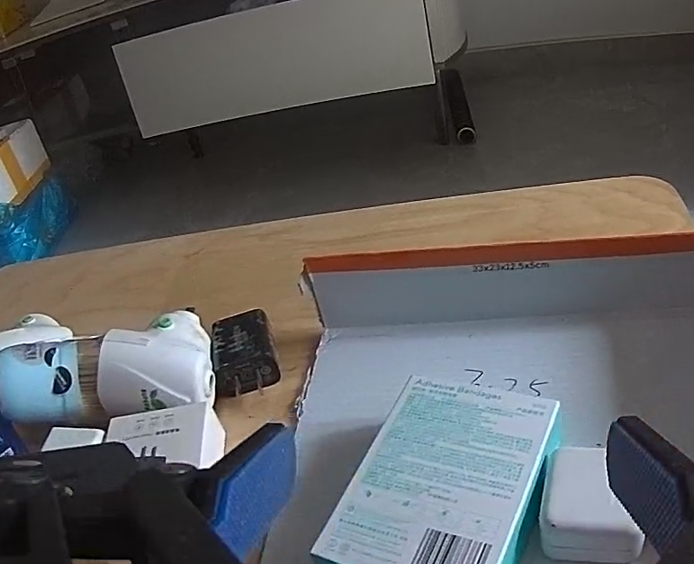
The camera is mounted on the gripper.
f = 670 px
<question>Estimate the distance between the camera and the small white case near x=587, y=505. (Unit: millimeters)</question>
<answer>219 mm.</answer>
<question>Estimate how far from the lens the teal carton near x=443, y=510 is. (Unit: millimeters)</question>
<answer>230 mm.</answer>
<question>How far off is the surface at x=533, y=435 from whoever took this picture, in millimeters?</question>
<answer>247 mm.</answer>
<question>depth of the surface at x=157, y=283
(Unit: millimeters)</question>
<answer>466 mm.</answer>
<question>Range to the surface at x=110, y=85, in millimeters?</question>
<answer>1457 mm.</answer>
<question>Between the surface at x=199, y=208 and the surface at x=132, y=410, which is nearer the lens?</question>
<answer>The surface at x=132, y=410.</answer>
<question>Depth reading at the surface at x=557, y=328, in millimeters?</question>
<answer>329 mm.</answer>
